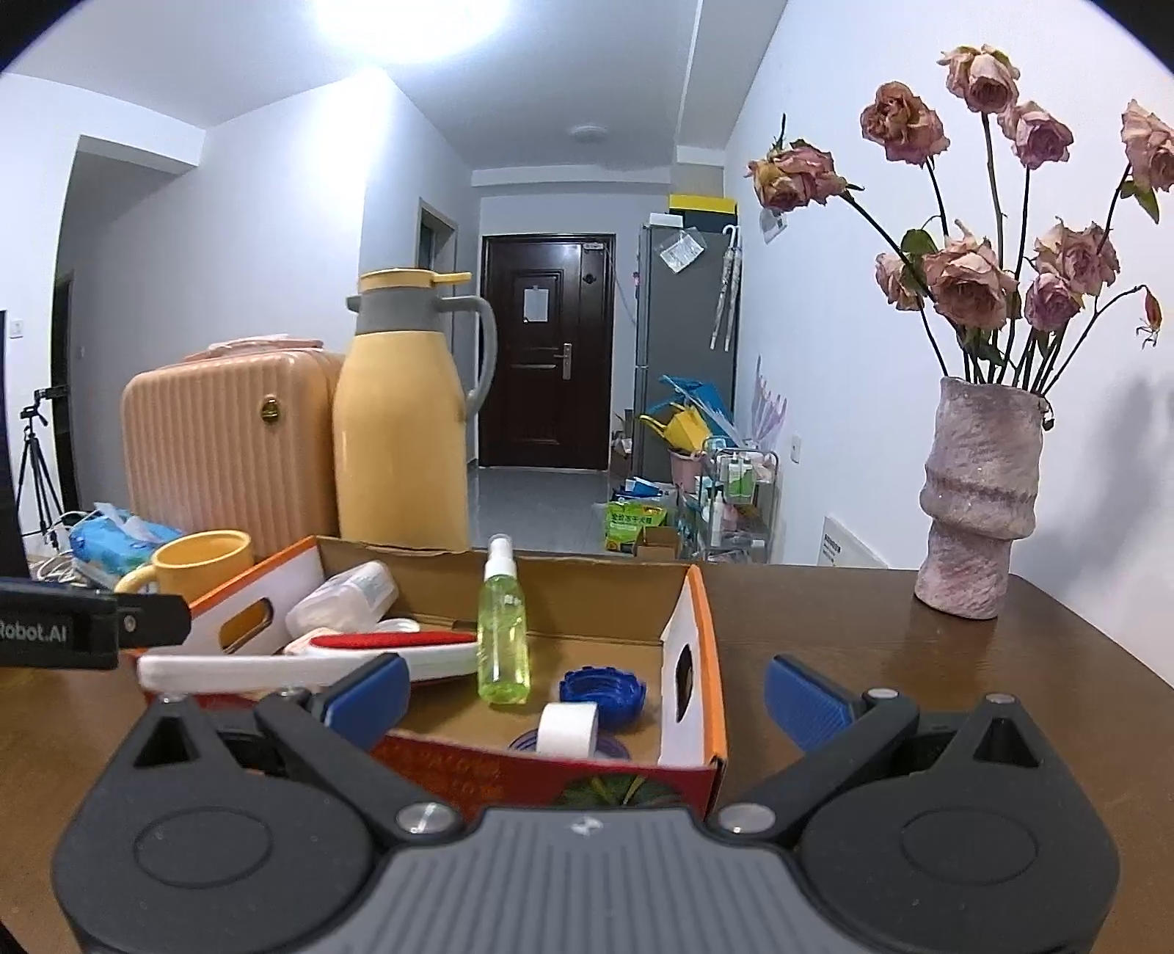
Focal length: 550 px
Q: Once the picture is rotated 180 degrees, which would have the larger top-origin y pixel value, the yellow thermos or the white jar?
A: the yellow thermos
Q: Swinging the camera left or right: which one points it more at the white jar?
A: left
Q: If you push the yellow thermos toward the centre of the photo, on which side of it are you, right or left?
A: left
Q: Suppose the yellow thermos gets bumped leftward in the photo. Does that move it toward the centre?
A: no
